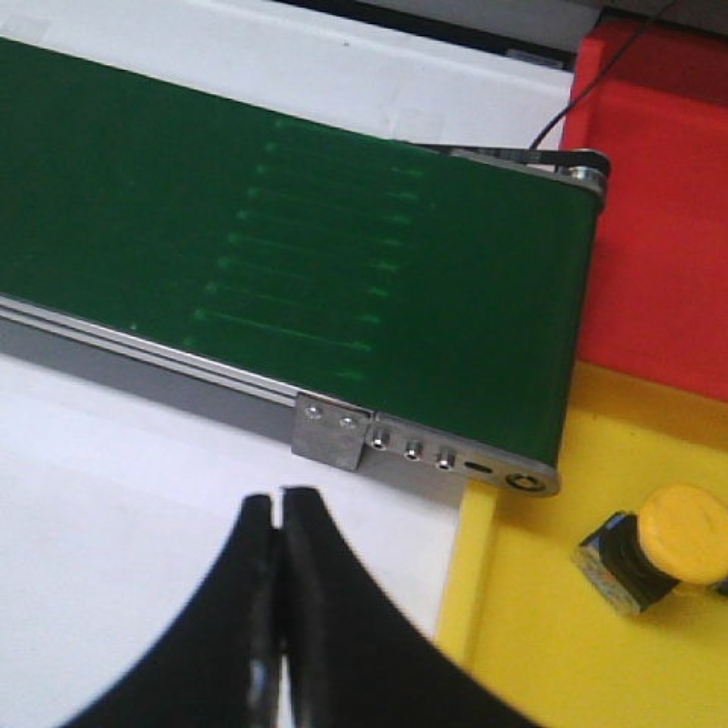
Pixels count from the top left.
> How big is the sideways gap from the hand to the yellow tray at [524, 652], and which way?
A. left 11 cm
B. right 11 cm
B
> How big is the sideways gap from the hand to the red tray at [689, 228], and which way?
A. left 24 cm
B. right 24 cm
B
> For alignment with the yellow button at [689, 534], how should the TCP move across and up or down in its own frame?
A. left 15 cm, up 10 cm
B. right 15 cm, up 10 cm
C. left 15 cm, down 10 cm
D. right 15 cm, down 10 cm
D
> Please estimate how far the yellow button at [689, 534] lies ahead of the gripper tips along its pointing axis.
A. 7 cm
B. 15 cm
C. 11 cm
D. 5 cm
B
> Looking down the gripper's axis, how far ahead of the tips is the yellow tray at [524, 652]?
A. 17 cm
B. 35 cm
A
